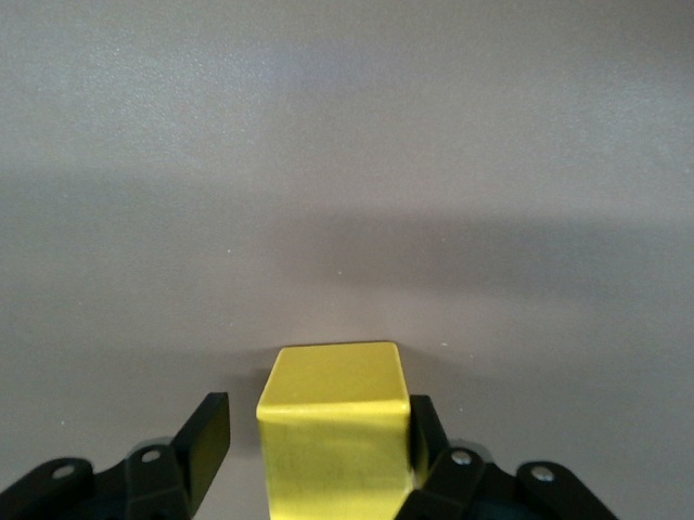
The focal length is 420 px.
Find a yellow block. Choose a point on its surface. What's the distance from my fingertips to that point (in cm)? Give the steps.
Where the fingertips would meet: pixel (322, 414), depth: about 16.4 cm
Yellow block: pixel (333, 406), depth: about 13.5 cm
Ahead = object depth - fingertip depth = 13.5 - 16.4 = -2.9 cm
Right of the fingertips: about 0.6 cm
Down from the fingertips: about -1.3 cm
Straight-line distance = sqrt(ahead^2 + right^2 + down^2) = sqrt((-2.9)^2 + 0.6^2 + (-1.3)^2) = 3.2 cm
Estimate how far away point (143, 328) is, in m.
0.179
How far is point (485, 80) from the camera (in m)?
0.154
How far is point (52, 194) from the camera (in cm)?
16.7
